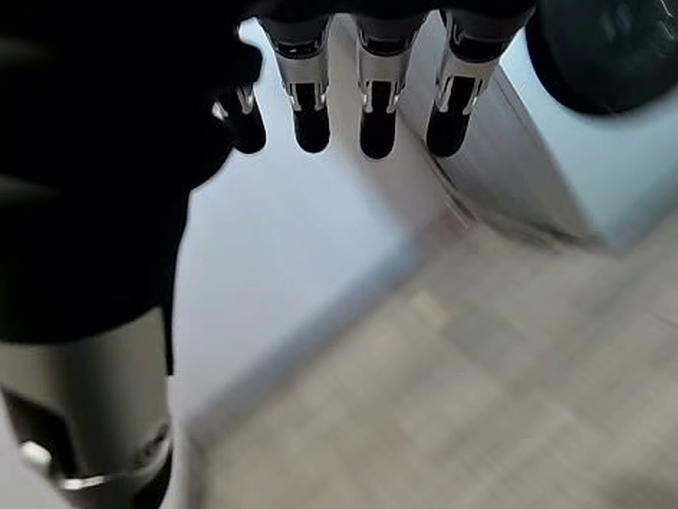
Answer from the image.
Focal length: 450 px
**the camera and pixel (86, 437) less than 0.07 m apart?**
No.

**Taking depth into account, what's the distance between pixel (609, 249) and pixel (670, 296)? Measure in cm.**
14.2 cm.

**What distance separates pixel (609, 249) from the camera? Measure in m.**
0.907 m.

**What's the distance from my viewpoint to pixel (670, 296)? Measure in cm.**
80.3 cm.

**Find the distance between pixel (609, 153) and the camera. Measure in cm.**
85.3 cm.

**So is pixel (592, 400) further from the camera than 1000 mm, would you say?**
No.

